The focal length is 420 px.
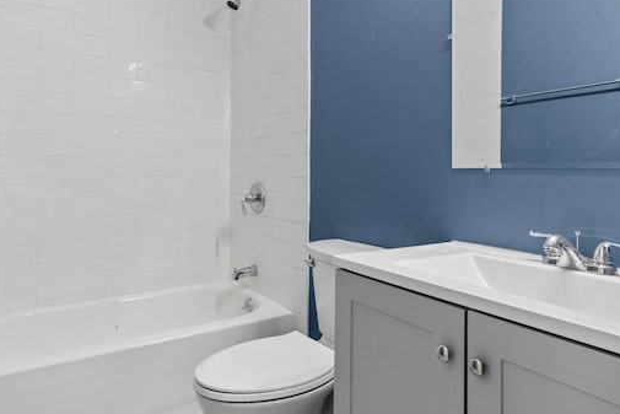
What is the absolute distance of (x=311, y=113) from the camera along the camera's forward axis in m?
2.04

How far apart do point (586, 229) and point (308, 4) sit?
1564 millimetres

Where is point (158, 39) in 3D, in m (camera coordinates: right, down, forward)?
(-0.92, -1.02, 2.47)

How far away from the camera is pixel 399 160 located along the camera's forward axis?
1606 mm

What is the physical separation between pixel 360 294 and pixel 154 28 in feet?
7.20

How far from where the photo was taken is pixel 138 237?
2.46m

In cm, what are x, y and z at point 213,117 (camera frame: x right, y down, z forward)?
(-64, -59, 269)

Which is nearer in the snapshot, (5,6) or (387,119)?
(387,119)

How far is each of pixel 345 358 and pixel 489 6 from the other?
1124 mm

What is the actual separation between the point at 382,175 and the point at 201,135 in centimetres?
143

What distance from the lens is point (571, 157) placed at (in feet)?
3.71

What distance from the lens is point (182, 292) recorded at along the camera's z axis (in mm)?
2529

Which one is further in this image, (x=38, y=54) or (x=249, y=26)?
(x=249, y=26)

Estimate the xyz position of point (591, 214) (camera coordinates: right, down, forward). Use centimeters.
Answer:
(70, 2, 109)

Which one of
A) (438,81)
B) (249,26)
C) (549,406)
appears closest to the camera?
(549,406)

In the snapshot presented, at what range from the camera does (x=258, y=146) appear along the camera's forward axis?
246 centimetres

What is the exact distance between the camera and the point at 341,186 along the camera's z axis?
1876 mm

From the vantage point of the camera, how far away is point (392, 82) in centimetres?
163

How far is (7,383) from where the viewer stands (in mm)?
1507

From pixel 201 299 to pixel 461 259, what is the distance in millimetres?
1830

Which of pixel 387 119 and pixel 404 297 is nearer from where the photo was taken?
pixel 404 297

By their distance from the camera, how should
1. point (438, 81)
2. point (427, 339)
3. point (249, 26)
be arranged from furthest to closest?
point (249, 26), point (438, 81), point (427, 339)

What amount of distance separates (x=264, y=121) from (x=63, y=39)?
1.18 meters
